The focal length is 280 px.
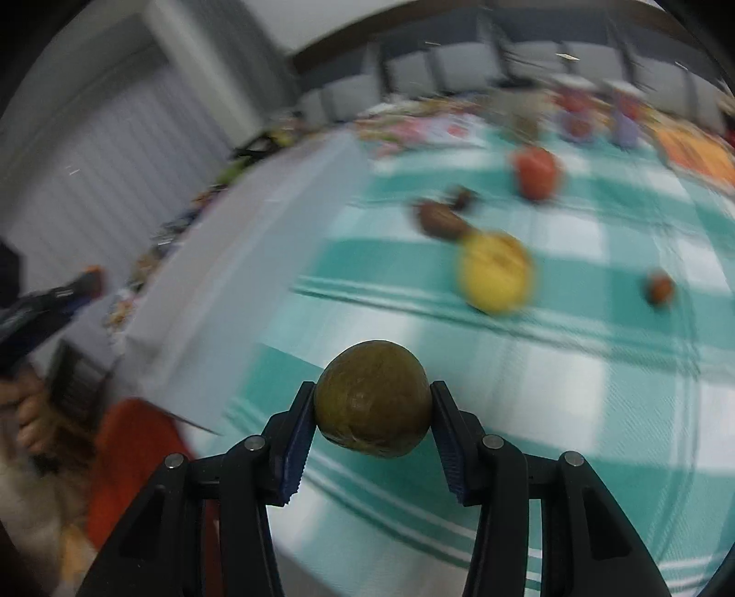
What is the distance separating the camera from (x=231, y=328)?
300 mm

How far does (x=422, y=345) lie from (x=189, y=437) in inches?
12.21

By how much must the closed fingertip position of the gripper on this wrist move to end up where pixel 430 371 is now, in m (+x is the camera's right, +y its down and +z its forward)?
(0.045, 0.008, 0.089)

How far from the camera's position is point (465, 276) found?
21.2 centimetres

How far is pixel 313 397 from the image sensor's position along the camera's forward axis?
0.344 ft

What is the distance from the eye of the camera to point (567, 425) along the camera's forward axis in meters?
0.148

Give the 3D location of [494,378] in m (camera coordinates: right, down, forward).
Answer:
(0.092, 0.046, 0.192)

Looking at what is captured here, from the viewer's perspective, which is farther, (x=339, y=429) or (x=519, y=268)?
(x=519, y=268)

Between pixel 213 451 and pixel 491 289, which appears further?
pixel 213 451

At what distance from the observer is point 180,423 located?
0.996 feet

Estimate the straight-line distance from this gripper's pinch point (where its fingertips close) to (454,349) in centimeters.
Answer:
11.2

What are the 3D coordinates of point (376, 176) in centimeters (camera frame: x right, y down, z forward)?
(1.0, -25.3, 47.0)

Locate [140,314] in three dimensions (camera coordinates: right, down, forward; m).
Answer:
(-0.430, -0.002, 0.398)

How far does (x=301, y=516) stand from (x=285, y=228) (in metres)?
0.324

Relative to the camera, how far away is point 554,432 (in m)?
0.150

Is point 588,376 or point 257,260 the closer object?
point 588,376

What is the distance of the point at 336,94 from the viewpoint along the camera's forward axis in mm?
1144

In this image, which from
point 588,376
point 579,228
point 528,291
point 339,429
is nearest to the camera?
point 339,429

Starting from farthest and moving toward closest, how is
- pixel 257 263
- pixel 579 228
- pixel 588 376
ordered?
pixel 257 263
pixel 579 228
pixel 588 376

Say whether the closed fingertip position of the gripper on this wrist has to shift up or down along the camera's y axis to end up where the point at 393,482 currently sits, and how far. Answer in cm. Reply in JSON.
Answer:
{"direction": "down", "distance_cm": 8.2}

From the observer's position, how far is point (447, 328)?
0.234 metres

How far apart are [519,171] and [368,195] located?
0.814 ft

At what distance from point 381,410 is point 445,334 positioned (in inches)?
6.14

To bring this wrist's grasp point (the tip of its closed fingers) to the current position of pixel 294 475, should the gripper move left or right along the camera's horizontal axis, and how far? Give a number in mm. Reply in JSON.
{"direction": "left", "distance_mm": 24}

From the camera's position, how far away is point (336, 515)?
0.571ft

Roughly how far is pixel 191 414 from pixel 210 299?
133 millimetres

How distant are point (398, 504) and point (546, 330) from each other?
0.562 feet
